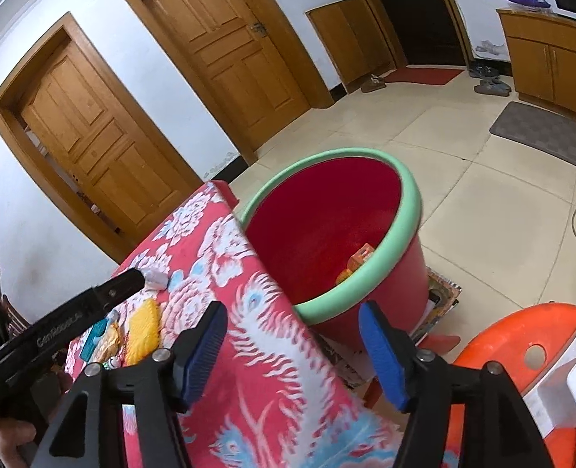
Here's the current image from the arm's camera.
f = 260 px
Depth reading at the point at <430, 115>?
123.2 cm
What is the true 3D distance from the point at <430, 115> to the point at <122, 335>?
167.3 cm
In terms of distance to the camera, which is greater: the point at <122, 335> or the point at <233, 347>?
the point at <122, 335>
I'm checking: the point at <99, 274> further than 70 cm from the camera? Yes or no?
yes
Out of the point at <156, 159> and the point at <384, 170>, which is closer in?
the point at <384, 170>
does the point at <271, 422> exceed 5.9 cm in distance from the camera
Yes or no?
yes
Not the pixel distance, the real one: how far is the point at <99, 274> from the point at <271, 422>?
220.8 cm
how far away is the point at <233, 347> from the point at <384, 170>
25.5 cm
